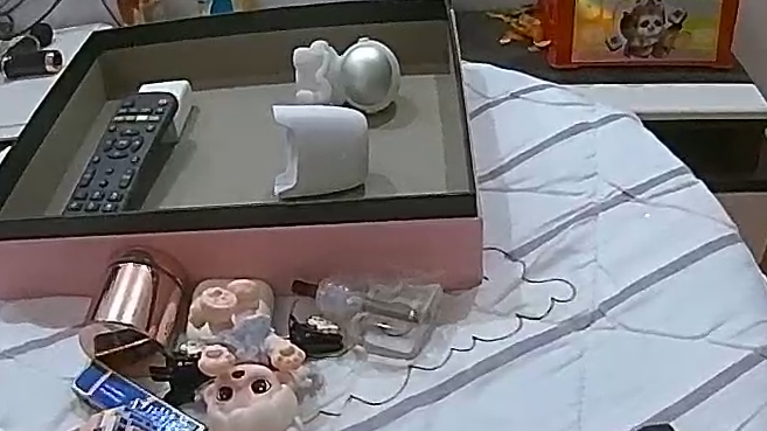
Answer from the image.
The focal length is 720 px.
[request] Calling sorted(objects, key=lambda o: o.y) on pixel coordinates with y pointing down, which is first, the copper cylinder at <132, 325> or the black remote?
[reply] the black remote
[request] Which side should I shove the black remote from, right or left, so it slides out of the frame across the more distant side edge?
[reply] left
[request] Suppose a camera move to centre the black remote is too large. Which side of centre will the black remote end up on, right or left?
[reply] right
